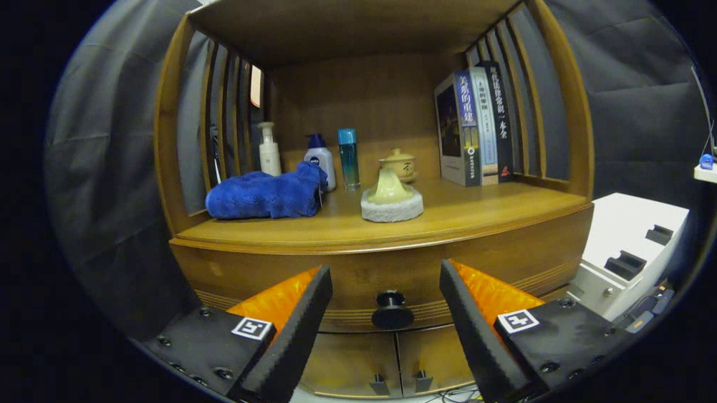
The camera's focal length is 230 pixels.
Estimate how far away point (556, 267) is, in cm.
21.9
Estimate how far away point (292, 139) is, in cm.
57.5
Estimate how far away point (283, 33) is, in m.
0.360
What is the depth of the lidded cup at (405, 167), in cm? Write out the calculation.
True size: about 7.8 cm
Edge pixels: (387, 155), (416, 174)
Size in the image = sqrt((416 - 387)^2 + (174 - 155)^2) = 35 px
Depth = focal length * true size / size in the image = 230 * 7.8 / 35 = 51.3 cm
